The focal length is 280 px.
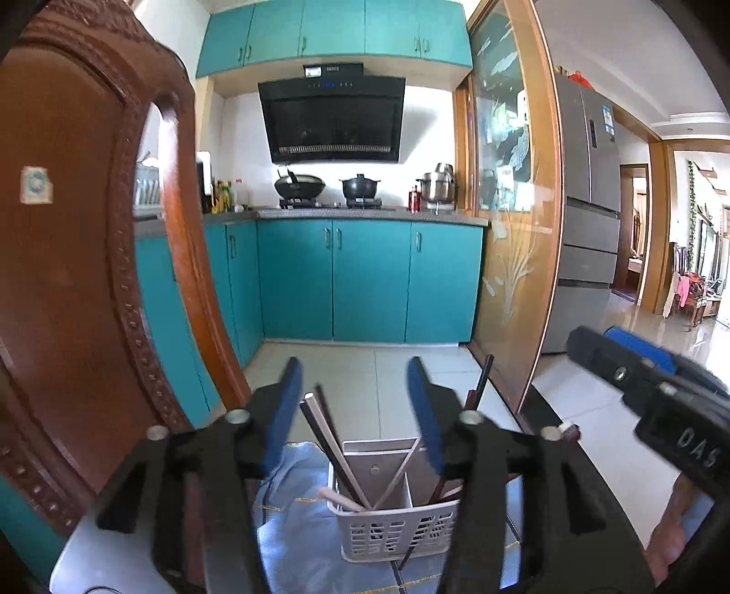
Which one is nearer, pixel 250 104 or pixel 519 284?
pixel 519 284

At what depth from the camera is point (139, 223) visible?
1.854ft

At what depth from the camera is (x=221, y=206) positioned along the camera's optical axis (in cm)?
169.9

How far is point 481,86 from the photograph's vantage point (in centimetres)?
127.2

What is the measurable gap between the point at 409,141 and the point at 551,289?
1480 mm

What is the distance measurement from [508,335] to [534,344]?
0.25 meters

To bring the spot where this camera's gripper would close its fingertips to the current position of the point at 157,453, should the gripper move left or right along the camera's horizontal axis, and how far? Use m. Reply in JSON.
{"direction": "left", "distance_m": 0.053}

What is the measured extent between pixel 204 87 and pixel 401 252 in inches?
66.64

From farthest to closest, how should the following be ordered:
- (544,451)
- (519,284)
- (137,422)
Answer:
1. (519,284)
2. (137,422)
3. (544,451)

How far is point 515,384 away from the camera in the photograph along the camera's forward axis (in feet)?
3.52

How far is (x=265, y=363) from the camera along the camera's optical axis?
4.703 feet

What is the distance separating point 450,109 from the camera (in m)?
1.71

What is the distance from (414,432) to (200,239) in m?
1.03

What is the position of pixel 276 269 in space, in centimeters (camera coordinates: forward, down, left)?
(154.2, -14.2, 43.2)

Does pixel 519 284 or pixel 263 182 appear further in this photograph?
pixel 263 182

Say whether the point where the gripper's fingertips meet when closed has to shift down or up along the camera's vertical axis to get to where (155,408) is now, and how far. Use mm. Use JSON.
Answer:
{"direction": "down", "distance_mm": 54}

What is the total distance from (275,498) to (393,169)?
6.491 ft

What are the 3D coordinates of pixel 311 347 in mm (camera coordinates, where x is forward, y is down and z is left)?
(1643, 319, 247)

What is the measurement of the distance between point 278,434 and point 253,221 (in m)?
1.50

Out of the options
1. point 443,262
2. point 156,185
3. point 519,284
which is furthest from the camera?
point 443,262

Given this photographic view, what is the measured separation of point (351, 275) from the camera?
1.55m

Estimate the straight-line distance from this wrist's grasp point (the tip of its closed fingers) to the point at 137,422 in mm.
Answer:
167

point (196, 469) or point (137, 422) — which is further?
point (137, 422)

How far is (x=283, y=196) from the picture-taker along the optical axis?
1624 millimetres

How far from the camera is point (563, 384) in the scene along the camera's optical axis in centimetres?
119.4

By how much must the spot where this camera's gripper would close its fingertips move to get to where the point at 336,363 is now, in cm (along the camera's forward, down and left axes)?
(136.9, 34.1, 9.1)

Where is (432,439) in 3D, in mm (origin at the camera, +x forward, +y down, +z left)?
(81, 48, -26)
